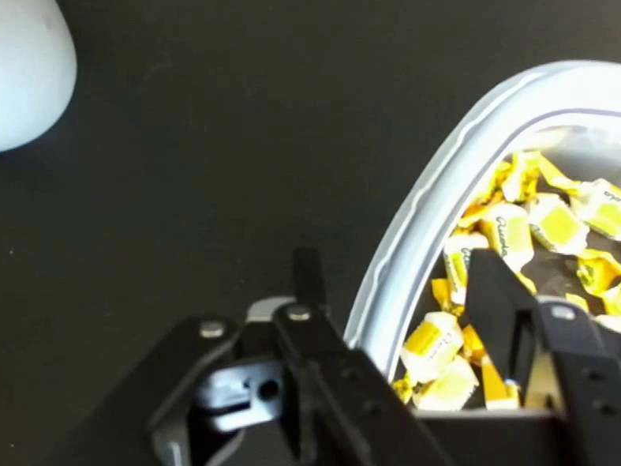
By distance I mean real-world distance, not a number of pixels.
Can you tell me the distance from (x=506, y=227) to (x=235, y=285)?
0.102 meters

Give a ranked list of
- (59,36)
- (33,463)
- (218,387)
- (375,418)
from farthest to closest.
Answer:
(33,463) → (59,36) → (218,387) → (375,418)

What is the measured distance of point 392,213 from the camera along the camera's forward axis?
0.729ft

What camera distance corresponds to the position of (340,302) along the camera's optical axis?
221 mm

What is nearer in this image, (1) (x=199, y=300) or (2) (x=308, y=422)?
(2) (x=308, y=422)

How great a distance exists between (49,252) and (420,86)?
0.158m

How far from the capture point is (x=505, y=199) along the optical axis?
0.209 metres

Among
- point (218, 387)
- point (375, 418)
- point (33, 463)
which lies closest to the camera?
point (375, 418)

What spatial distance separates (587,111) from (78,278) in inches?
7.37

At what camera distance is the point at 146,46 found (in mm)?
226

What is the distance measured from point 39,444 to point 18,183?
102mm

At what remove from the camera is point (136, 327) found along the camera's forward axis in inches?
8.77

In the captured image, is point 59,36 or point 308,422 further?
point 59,36

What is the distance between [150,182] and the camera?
0.735 feet

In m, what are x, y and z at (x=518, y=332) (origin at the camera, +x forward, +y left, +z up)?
(0.135, -0.048, -0.023)

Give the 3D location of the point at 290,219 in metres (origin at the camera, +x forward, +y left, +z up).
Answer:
(0.223, 0.008, 0.005)

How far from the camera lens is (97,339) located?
223 mm

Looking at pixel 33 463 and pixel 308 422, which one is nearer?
pixel 308 422

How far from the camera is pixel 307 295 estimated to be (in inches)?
5.44

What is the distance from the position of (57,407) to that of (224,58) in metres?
0.150

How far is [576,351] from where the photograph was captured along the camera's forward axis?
10.5 centimetres

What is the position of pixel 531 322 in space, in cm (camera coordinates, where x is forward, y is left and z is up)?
(12.9, -4.9, -2.0)

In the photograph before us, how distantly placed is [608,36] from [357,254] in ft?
0.413
